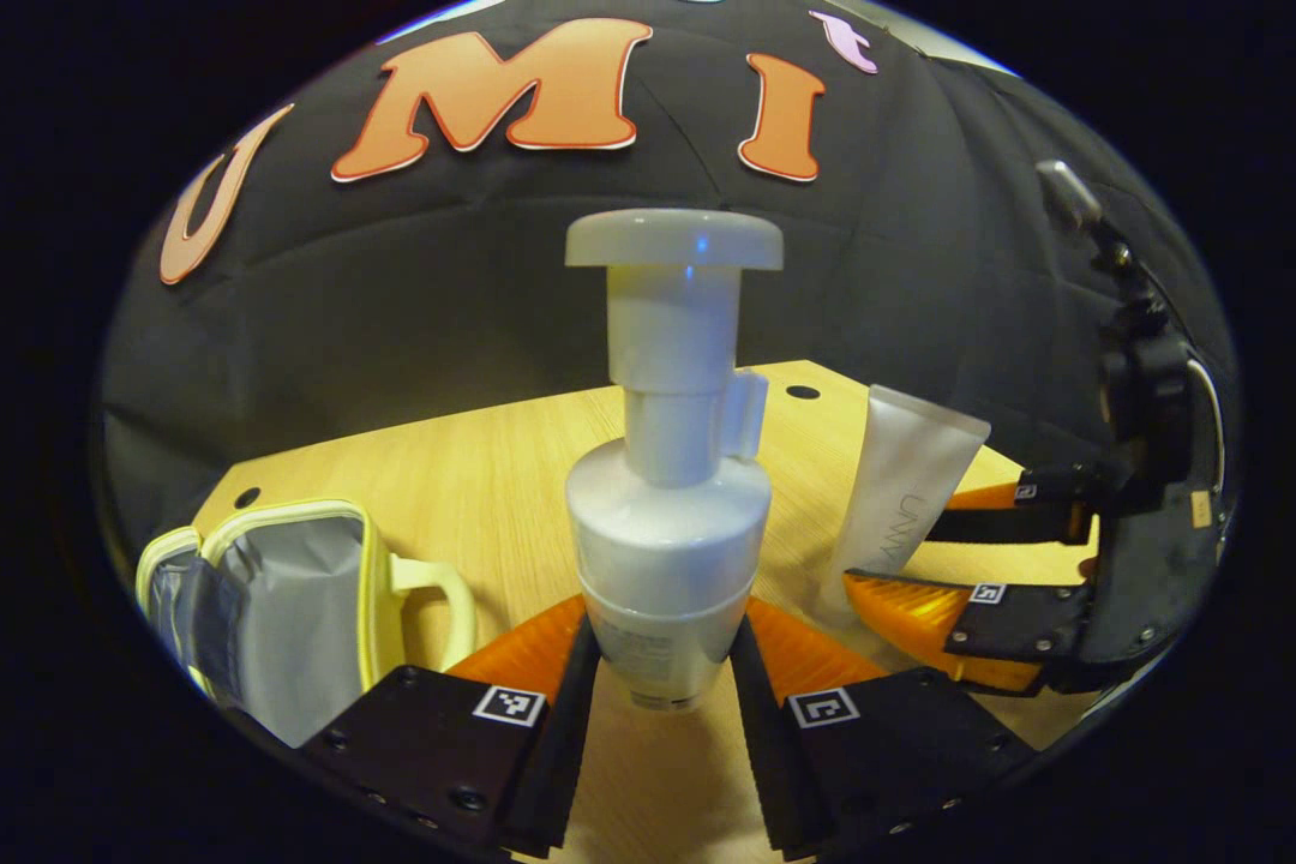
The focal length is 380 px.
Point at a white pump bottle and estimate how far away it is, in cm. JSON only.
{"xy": [671, 484], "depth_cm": 7.9}
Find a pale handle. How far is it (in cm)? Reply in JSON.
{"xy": [414, 574], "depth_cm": 20.0}
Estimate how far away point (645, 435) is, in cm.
7.6
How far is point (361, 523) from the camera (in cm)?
22.2
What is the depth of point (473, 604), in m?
0.179
